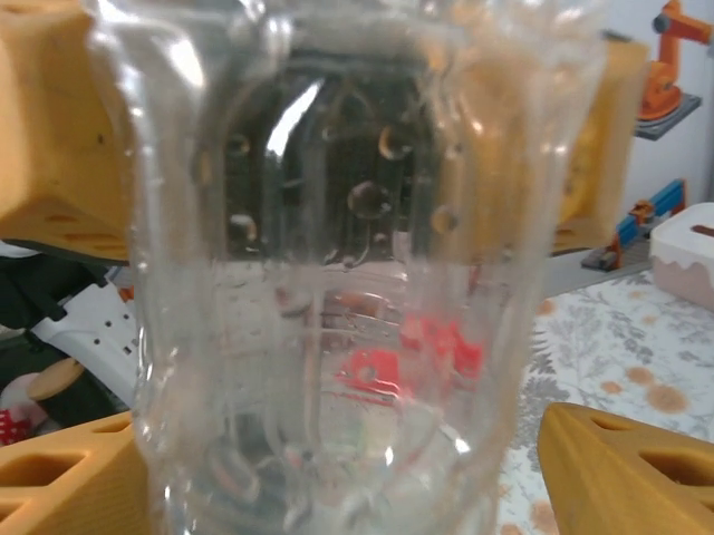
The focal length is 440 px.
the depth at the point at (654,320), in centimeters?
about 60.0cm
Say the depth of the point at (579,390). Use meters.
about 0.545m
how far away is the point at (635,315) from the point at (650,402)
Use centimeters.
about 15.4cm
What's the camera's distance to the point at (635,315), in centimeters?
about 61.8cm
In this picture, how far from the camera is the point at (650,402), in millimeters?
about 504mm
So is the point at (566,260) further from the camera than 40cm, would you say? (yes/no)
yes
